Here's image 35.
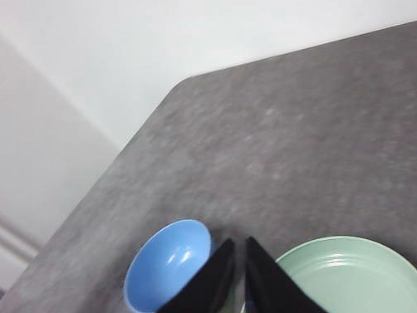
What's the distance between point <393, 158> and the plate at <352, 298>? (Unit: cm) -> Around 19.2 cm, point to point.
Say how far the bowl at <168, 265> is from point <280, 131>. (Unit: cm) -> Straight line: 28.7 cm.
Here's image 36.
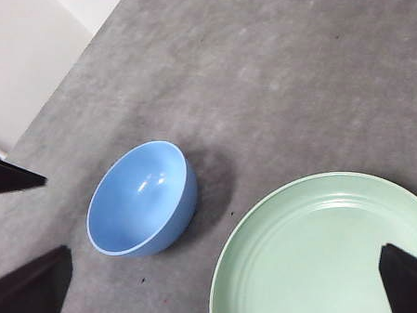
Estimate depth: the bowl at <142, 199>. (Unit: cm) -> 50.5 cm.
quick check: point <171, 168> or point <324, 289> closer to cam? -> Point <324, 289> is closest.
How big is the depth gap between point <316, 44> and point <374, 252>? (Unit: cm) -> Estimated 16.7 cm.
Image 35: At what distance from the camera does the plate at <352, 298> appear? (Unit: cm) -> The plate at <352, 298> sits about 36.9 cm away.
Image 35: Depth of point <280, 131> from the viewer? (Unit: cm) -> It's 64.0 cm away.
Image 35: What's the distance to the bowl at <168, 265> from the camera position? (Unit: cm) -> It's about 54.4 cm away.
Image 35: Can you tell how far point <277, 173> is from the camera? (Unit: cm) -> 57.0 cm.
